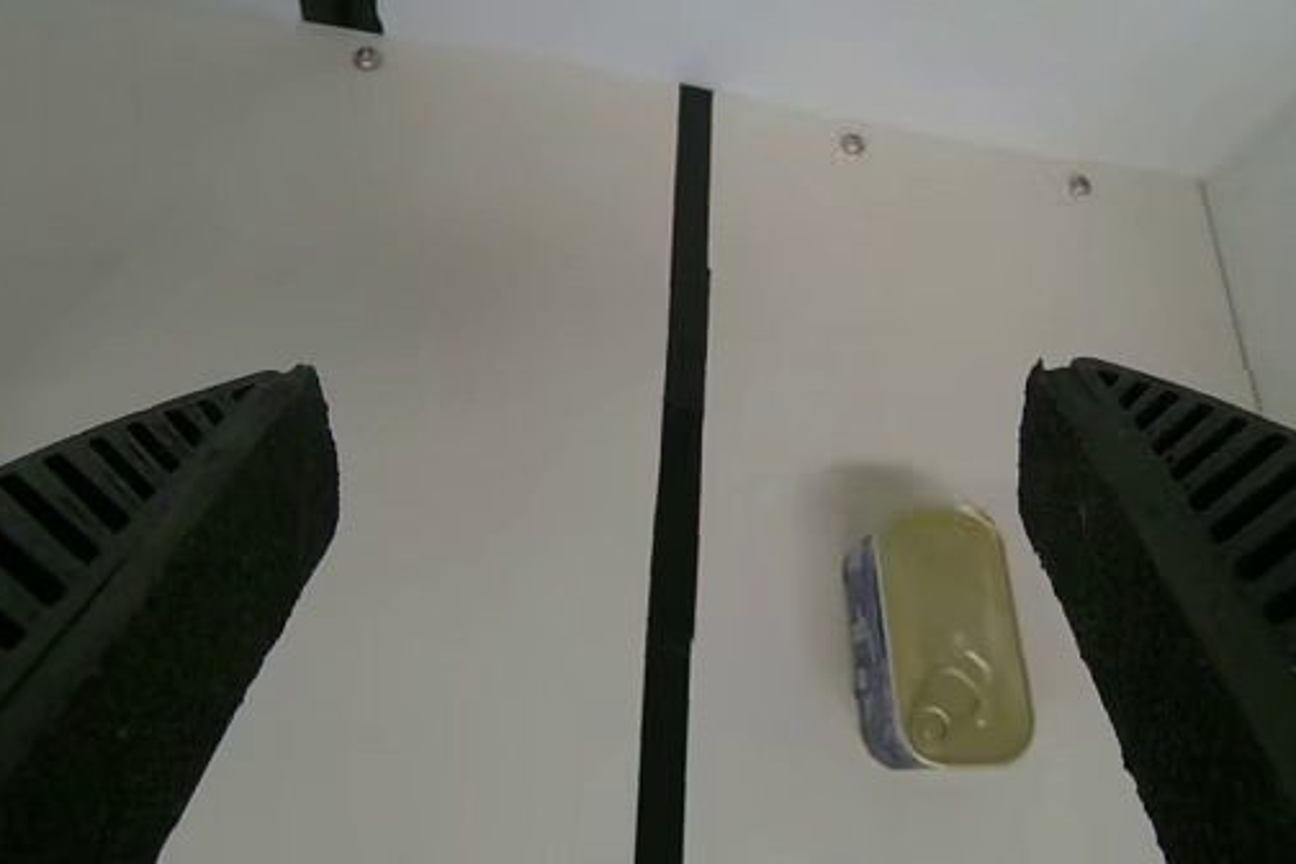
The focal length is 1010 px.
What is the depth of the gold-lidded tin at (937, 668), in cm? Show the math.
Physical span ≈ 9.7 cm
Opposite edges: (910, 507), (954, 768)
Span in pixels = √((954 − 910)² + (768 − 507)²) = 265 px
Depth = focal length × physical span ÷ span in pixels = 1010 × 9.7 ÷ 265 = 37.0 cm
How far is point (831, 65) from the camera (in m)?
0.535
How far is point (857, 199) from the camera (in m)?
0.539
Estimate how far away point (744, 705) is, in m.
0.402
